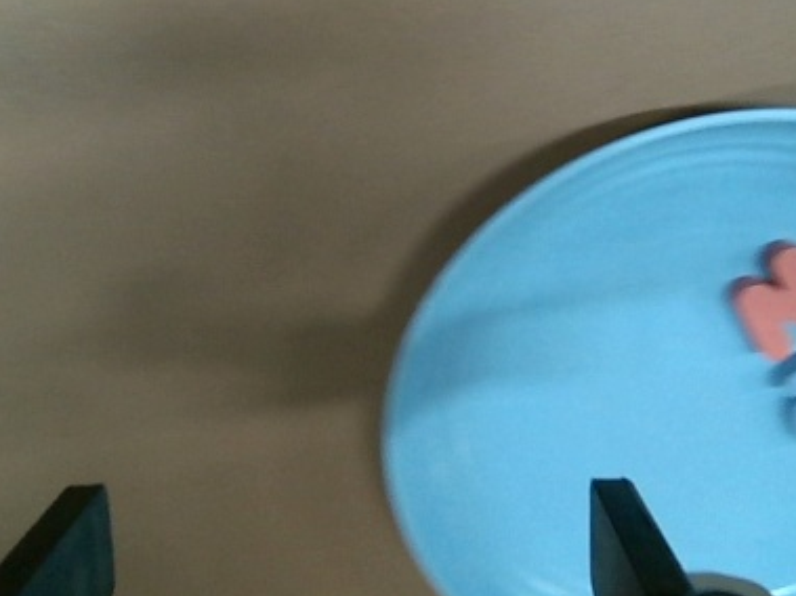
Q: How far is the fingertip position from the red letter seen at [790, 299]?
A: The fingertips are 136mm from the red letter seen at [790, 299].
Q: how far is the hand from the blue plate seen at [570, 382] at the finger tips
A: My estimate: 100mm.
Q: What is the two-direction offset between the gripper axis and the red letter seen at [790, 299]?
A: The sideways and vertical offset from the gripper's axis to the red letter seen at [790, 299] is 118mm to the right and 24mm up.
